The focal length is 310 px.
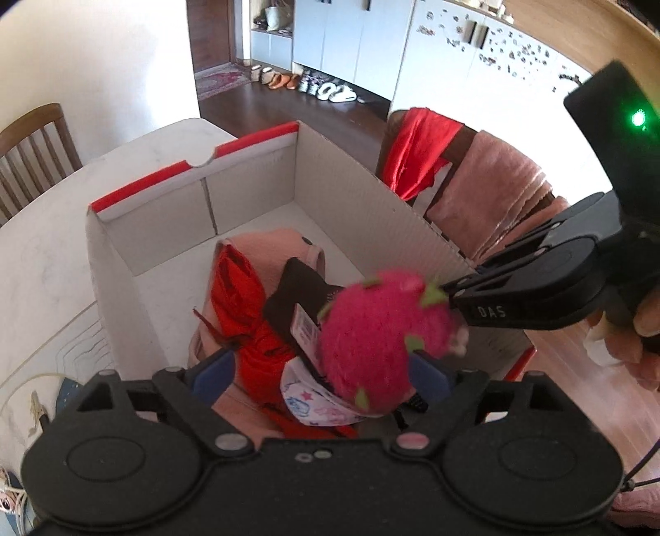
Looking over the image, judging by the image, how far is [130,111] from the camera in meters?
0.837

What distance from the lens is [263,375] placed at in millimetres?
179

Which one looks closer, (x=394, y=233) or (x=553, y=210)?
(x=394, y=233)

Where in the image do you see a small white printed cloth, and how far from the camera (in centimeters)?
(316, 406), 16.8 centimeters

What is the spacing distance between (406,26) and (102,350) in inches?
74.91

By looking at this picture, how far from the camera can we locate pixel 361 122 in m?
1.816

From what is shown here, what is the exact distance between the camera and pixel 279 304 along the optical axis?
20.3 centimetres

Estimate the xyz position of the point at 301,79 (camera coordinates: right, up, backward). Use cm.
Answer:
(-17.0, 153.9, -197.7)

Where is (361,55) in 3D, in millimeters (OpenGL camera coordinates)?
(238, 1442, -1559)

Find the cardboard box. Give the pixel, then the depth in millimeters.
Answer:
(177, 231), 261 millimeters

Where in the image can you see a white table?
[41, 247]

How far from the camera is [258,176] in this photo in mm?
276

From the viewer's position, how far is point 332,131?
1.722 m

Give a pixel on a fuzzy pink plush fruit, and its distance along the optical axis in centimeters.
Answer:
(382, 342), 15.9 centimeters

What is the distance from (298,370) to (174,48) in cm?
120.0

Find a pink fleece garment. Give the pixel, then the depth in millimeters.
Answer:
(272, 247), 232 millimeters

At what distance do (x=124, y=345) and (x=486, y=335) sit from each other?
0.745 feet

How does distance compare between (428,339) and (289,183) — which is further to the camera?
(289,183)

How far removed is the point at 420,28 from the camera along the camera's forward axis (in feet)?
3.870

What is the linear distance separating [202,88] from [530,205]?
253.4 centimetres

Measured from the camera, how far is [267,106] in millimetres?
1877

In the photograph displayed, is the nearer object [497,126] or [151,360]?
[151,360]
